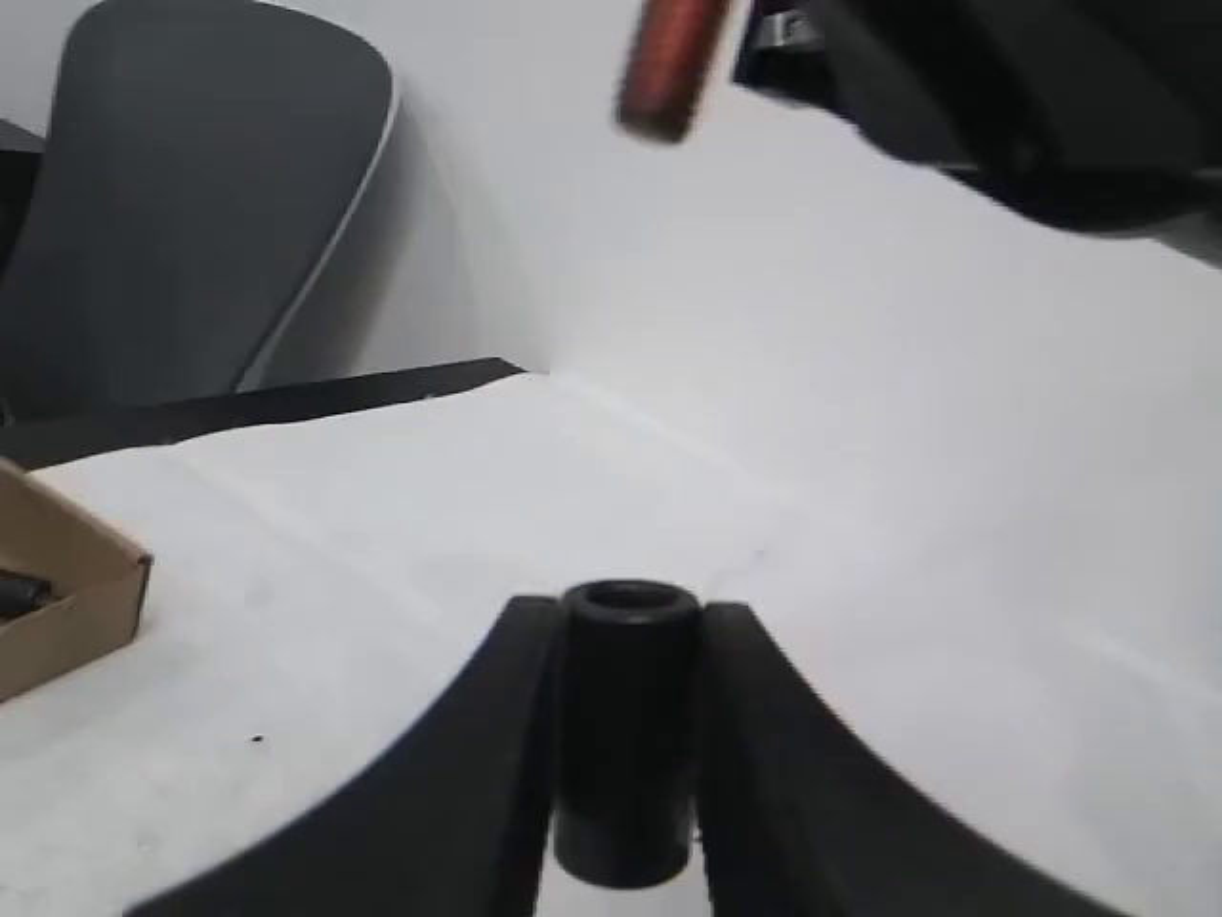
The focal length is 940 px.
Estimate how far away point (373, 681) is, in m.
0.419
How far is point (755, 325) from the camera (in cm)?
78.1
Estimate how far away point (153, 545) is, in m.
0.474
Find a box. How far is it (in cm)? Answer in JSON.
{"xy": [67, 575], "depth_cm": 41.7}
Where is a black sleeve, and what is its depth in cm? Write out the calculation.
Position in the image: (619, 746)
Endpoints: (559, 732), (696, 737)
Apparent size = √((696 - 559)² + (737 - 732)²) = 137 px
True size ≈ 1.6 cm
Distance = focal length × true size / apparent size = 940 × 1.6 / 137 = 11.0 cm
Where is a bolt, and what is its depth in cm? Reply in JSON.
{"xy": [671, 67], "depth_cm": 8.9}
